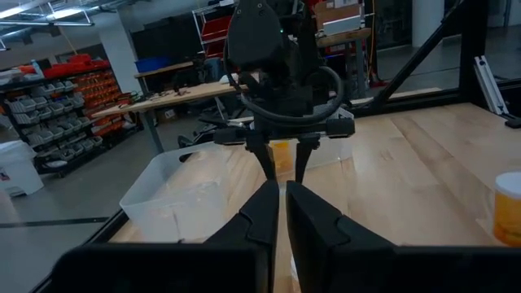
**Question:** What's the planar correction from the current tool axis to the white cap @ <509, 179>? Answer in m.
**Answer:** Right: 0.255 m; down: 0.072 m

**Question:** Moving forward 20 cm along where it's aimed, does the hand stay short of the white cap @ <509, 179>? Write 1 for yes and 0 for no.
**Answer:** 0

